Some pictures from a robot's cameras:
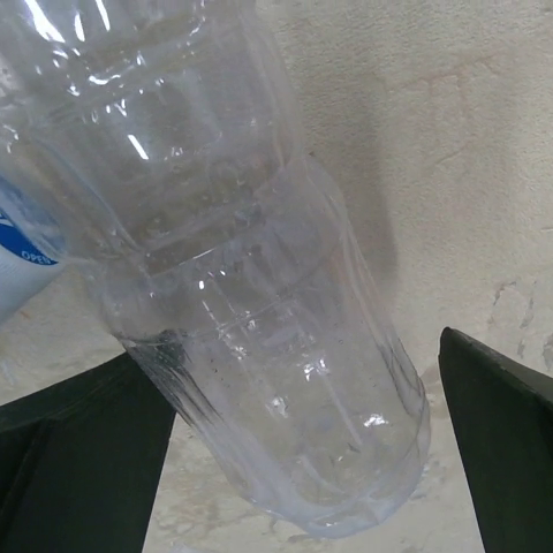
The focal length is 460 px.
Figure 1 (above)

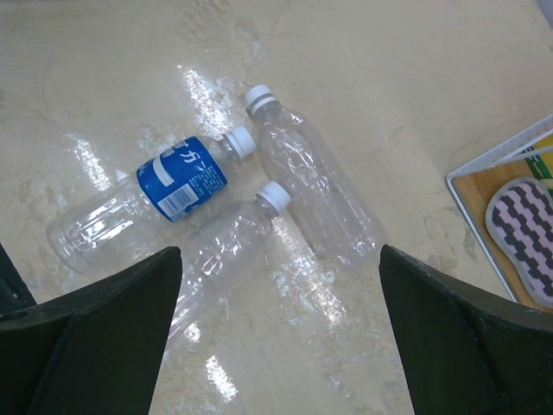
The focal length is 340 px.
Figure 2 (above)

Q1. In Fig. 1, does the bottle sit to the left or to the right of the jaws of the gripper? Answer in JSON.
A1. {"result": "left"}

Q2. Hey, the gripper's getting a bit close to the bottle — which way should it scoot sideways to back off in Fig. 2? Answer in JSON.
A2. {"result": "right"}

